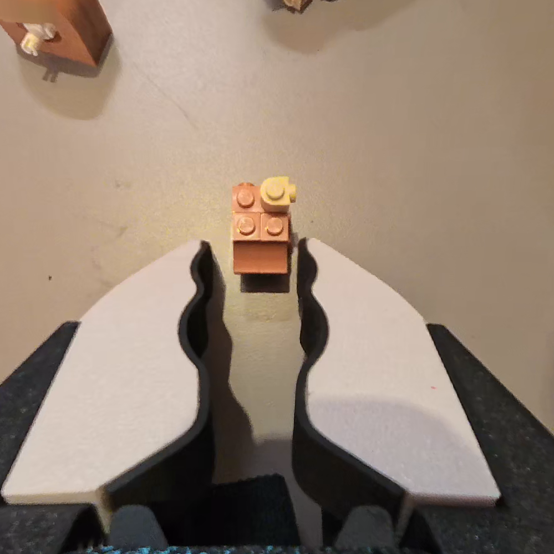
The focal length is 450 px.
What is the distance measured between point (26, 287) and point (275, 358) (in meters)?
0.085

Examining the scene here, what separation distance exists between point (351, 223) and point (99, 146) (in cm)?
9.1

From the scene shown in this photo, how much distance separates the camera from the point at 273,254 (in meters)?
0.131

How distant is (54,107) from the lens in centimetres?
15.5

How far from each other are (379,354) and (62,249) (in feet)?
0.367

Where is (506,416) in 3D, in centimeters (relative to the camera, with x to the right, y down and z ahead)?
(3.7, 2.3, 7.5)

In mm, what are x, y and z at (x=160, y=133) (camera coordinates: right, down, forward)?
(-41, -50, 155)

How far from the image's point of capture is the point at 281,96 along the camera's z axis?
6.24 inches

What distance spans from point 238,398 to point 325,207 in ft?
0.225

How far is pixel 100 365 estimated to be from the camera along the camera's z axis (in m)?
0.081

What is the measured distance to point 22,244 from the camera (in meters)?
0.146

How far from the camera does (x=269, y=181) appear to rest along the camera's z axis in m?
0.122

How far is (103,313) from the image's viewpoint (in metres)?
0.094

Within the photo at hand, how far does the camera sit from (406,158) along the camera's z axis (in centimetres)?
15.6

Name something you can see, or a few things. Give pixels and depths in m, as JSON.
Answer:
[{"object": "brown block", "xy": [253, 233], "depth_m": 0.126}]
